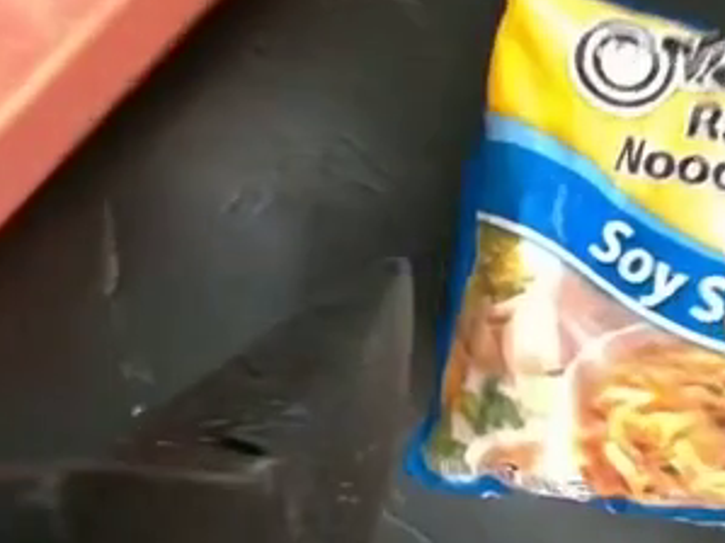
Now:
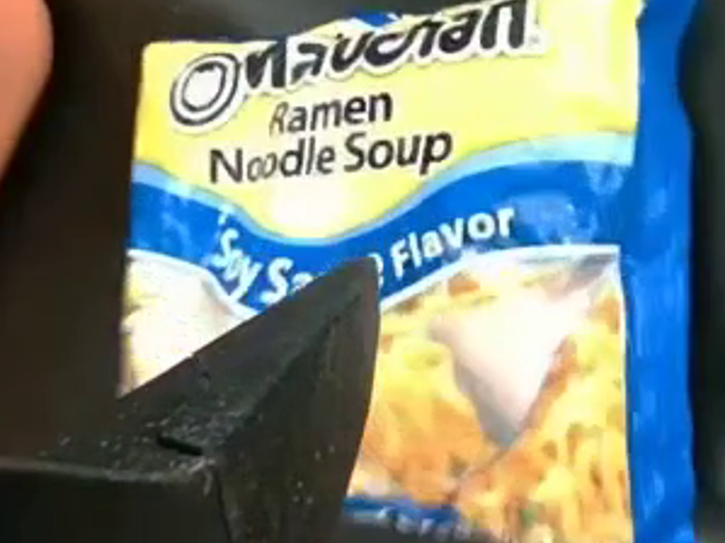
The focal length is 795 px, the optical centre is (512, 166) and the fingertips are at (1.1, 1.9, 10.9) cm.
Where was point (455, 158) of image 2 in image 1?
out of view
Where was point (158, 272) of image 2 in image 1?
[531, 252]
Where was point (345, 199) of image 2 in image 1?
out of view
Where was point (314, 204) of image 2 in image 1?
out of view
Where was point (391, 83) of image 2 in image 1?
out of view
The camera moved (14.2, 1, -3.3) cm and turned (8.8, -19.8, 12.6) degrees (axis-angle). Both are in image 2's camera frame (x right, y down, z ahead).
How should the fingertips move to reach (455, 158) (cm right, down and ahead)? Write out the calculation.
In image 1: out of view, so can't triangulate
Depth by eye ≈ 14.3 cm
Right of the camera = (x - centre x) * depth / focal length = (455 - 512) * 14.3 / 795 = -1.0 cm
Down from the camera = (y - centre y) * depth / focal length = (158 - 166) * 14.3 / 795 = -0.1 cm
From the fingertips = (right, down, depth) - fingertips = (-1.0, -0.1, 14.3) - (1.1, 1.9, 10.9) = (-2.1, -2.0, 3.4) cm
If I closed now, would that point be between the fingertips? no
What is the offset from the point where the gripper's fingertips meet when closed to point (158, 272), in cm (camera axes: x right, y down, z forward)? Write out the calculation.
In image 1: (531, 252)
Lens distortion: small
With the camera's turn undone = (531, 252) rotated by (-8.8, 19.8, -12.6) degrees = (859, 351)
Parallax in x = 859 - 158 = 701 px
Pixels from centre = 859 - 512 = 347 px
Depth = (focal length * move right - pixels from centre * move ahead) / parallax = (795 * 14.2 - 347 * (-3.3)) / 701 = (11289 - (-1145.1)) / 701 = 12434.1 / 701 = 17.7 cm
Right of the camera = (x - centre x) * depth / focal length = (158 - 512) * 17.7 / 795 = -7.9 cm
Down from the camera = (y - centre y) * depth / focal length = (272 - 166) * 17.7 / 795 = 2.4 cm
From the fingertips = (right, down, depth) - fingertips = (-7.9, 2.4, 17.7) - (1.1, 1.9, 10.9) = (-9.0, 0.5, 6.8) cm
If I closed now, would that point be between the fingertips? no
